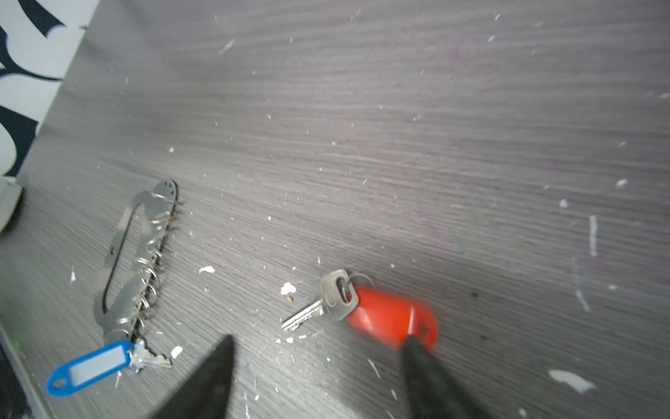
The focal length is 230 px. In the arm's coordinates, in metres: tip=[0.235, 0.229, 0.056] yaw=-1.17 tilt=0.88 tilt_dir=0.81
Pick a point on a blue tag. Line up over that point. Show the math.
Blue tag: at (89, 366)
Going straight down, the gripper lands at: (351, 330)
Gap right in the picture: about -0.199 m
Gap up in the picture: about -0.029 m
Picture right, in the arm's axes = (cos(yaw), sin(yaw)) = (cos(-1.17), sin(-1.17)) = (0.390, -0.921)
Picture up, in the arm's axes = (-sin(yaw), cos(yaw)) = (0.921, 0.390)
Move = gap right * picture right + gap up * picture up = -0.199 * (0.390, -0.921) + (-0.029) * (0.921, 0.390) = (-0.104, 0.172) m
New position = tip + move = (0.235, 0.229) + (-0.104, 0.172) = (0.131, 0.401) m
Length of the move = sqrt((-0.104)^2 + 0.172^2) = 0.201 m
Already lined up (within 0.02 m)? 0.201 >= 0.02, so no
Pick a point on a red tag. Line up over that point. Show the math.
Red tag: at (392, 317)
Going straight down, the gripper lands at: (351, 330)
Gap right in the picture: about 0.024 m
Gap up in the picture: about 0.007 m
Picture right, in the arm's axes = (cos(yaw), sin(yaw)) = (cos(-1.17), sin(-1.17)) = (0.390, -0.921)
Picture up, in the arm's axes = (-sin(yaw), cos(yaw)) = (0.921, 0.390)
Move = gap right * picture right + gap up * picture up = 0.024 * (0.390, -0.921) + 0.007 * (0.921, 0.390) = (0.016, -0.019) m
New position = tip + move = (0.235, 0.229) + (0.016, -0.019) = (0.251, 0.210) m
Length of the move = sqrt(0.016^2 + (-0.019)^2) = 0.025 m
Already lined up (within 0.02 m)? 0.025 >= 0.02, so no
